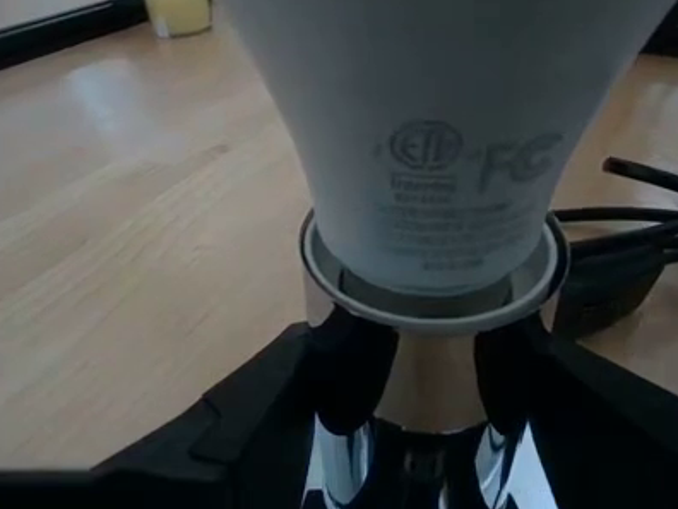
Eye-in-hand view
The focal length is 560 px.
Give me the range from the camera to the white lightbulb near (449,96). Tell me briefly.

It's roughly 5.1 centimetres from the lens.

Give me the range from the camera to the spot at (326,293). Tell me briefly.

It's roughly 8.0 centimetres from the lens.

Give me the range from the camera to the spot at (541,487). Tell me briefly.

It's roughly 12.9 centimetres from the lens.

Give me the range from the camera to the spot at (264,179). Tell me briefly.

It's roughly 25.9 centimetres from the lens.

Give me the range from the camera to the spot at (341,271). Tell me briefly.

It's roughly 8.0 centimetres from the lens.

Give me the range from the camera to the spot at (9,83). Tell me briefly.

It's roughly 36.9 centimetres from the lens.

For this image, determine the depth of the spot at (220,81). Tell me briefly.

The camera is 36.1 centimetres from the spot at (220,81).

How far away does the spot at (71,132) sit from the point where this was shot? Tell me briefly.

About 30.6 centimetres.

